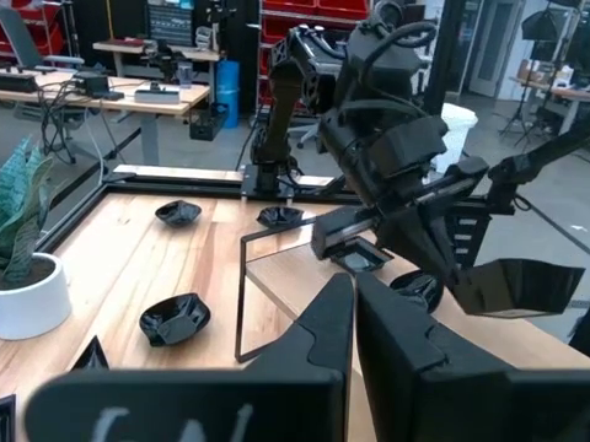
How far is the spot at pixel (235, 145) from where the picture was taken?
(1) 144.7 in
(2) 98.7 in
1
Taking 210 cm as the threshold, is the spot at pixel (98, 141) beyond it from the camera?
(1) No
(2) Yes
2
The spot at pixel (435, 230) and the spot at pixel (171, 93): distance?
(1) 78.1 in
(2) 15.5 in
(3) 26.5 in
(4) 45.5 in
1
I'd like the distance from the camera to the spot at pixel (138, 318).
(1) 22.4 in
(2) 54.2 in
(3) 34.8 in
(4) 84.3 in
1
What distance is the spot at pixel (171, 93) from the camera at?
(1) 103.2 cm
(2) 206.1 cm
2
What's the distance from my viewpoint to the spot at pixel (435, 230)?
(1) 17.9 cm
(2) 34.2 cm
2
